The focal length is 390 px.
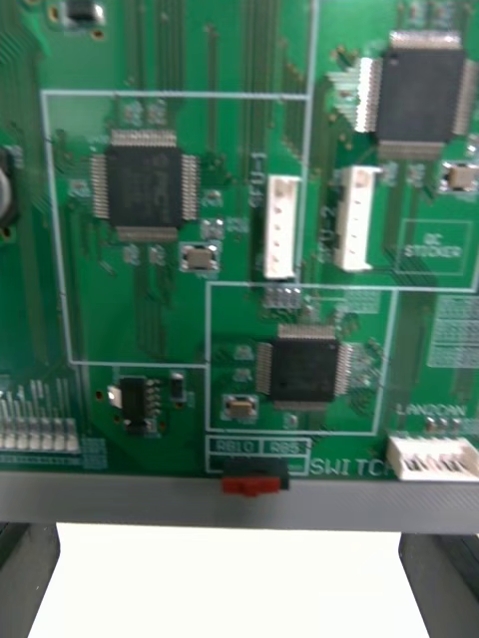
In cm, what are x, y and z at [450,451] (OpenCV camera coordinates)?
(3.4, 2.0, 6.1)

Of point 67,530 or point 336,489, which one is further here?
point 67,530

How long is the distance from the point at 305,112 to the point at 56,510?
7.2cm

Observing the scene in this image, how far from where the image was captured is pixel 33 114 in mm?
48

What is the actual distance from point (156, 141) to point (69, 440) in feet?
0.15

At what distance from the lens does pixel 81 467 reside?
0.209 feet

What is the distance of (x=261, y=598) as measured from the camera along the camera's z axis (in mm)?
252

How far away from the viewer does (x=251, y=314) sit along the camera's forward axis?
0.182 feet

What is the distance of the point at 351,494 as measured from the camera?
0.212 ft

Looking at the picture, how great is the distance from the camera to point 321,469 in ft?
0.21

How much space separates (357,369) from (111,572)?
26.2 cm

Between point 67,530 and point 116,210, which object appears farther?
point 67,530

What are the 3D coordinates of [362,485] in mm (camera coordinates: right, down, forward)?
(21, 27, 64)

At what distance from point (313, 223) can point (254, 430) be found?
0.105 ft

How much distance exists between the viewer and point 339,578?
247mm

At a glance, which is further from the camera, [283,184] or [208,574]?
[208,574]

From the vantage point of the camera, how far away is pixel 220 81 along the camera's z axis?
47 millimetres

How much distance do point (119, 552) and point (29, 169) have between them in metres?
0.26

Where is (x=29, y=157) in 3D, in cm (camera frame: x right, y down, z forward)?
(-2.6, -2.1, 4.9)

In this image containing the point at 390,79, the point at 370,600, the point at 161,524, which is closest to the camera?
the point at 390,79

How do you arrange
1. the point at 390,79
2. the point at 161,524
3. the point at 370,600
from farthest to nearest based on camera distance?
1. the point at 370,600
2. the point at 161,524
3. the point at 390,79

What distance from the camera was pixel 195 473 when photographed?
6.4 centimetres

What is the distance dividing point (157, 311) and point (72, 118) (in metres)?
0.03
